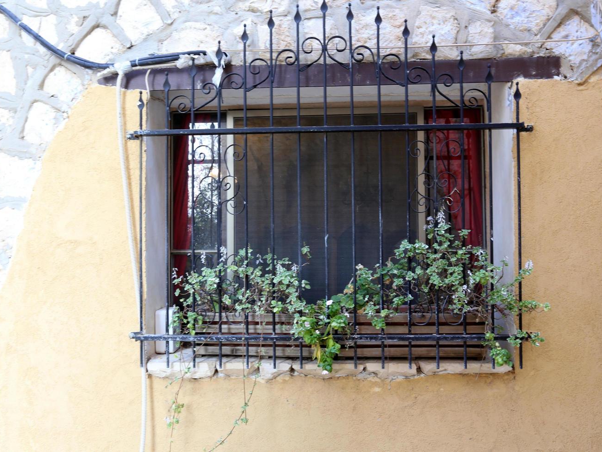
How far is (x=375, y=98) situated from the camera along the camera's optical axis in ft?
8.67

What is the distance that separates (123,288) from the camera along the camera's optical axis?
7.46 ft

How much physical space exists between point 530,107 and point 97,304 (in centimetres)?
245

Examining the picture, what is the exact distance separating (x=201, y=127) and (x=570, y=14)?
2.16 m

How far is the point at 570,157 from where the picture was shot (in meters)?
2.11

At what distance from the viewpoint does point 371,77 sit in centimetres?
227

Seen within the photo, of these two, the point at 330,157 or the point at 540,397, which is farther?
the point at 330,157

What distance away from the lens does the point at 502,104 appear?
2.28m

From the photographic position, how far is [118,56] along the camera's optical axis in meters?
2.37

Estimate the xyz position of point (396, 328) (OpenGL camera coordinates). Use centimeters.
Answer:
(49, -52, -218)

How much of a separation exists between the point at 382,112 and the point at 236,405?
1923mm

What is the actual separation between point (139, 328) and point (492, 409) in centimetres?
184

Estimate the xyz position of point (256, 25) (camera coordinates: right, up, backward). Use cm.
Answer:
(-24, 108, -233)

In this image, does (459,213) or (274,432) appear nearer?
(274,432)

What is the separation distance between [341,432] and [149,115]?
1949 millimetres

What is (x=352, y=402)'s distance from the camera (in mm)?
2157

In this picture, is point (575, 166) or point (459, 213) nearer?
point (575, 166)

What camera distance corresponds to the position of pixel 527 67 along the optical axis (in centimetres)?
217

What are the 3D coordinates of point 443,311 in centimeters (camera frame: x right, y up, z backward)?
(72, -43, -215)

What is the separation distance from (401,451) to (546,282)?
1.11 metres

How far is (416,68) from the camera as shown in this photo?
218 cm
